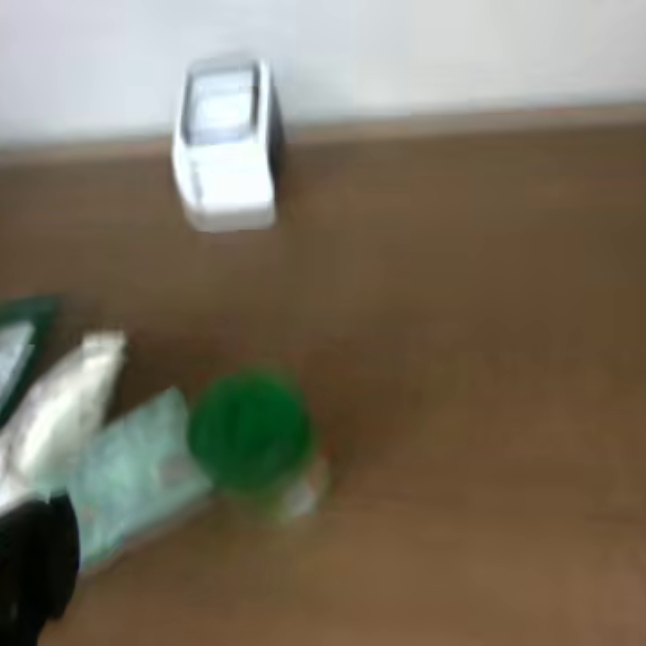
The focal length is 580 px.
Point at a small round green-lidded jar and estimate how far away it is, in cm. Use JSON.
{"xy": [255, 451], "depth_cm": 30.6}
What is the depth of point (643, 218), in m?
0.47
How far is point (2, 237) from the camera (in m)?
0.61
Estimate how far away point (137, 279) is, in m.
0.53
